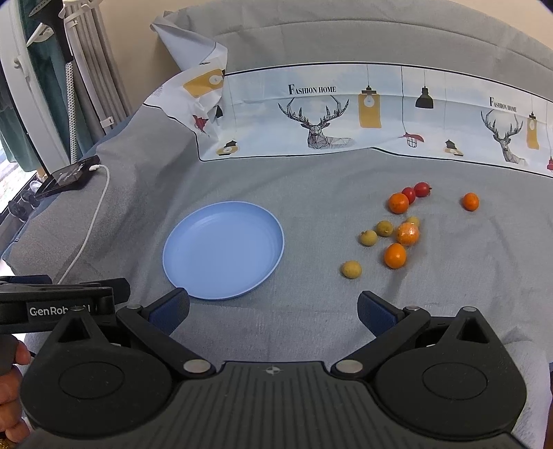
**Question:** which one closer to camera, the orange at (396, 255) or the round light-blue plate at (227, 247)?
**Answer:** The orange

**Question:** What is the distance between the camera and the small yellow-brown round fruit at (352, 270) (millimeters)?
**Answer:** 350 millimeters

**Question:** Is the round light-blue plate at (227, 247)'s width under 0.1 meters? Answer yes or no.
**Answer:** No

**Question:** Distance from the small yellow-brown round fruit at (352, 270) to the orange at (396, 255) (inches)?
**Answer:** 2.8 inches

